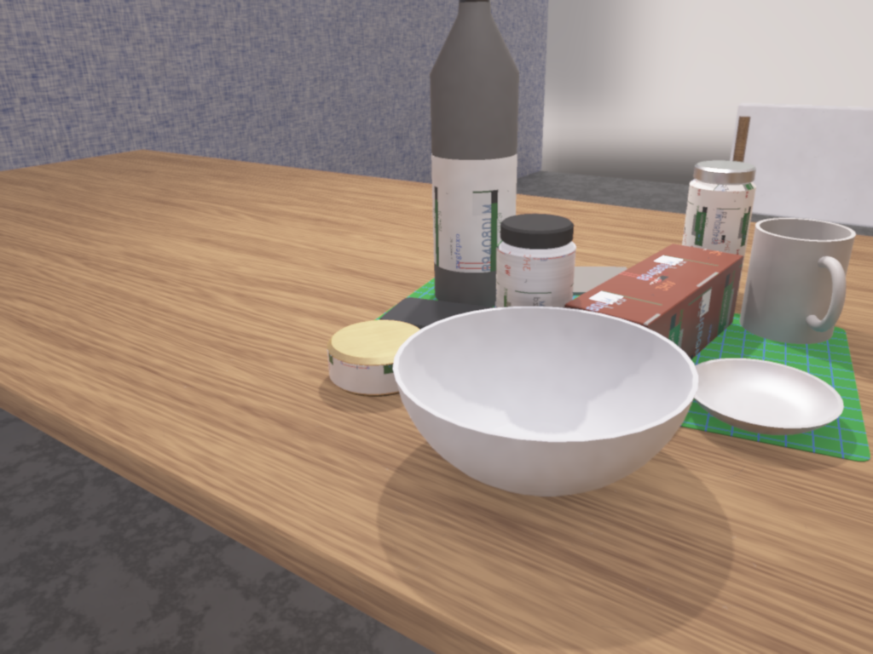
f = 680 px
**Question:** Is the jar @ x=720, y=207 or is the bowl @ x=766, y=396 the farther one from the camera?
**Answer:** The jar

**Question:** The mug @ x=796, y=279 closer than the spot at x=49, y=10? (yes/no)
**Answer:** Yes

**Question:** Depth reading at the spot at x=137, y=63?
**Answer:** 260.4 cm

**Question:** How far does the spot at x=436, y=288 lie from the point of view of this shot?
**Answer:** 74.3 cm

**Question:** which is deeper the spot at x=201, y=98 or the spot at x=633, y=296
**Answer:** The spot at x=201, y=98

